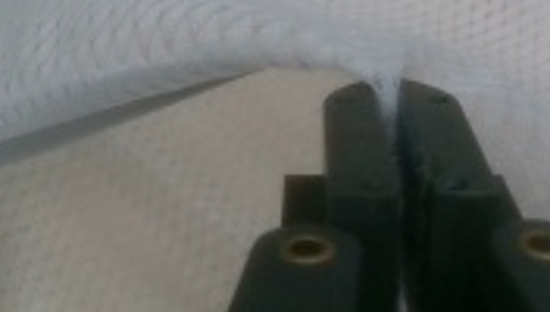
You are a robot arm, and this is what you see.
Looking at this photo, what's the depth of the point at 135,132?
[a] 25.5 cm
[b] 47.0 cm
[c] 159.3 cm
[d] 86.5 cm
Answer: a
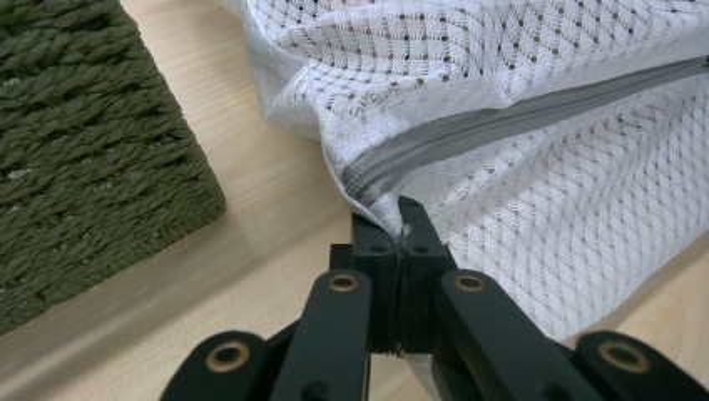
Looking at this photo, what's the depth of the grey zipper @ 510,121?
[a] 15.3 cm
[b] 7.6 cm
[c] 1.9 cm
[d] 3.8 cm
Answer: a
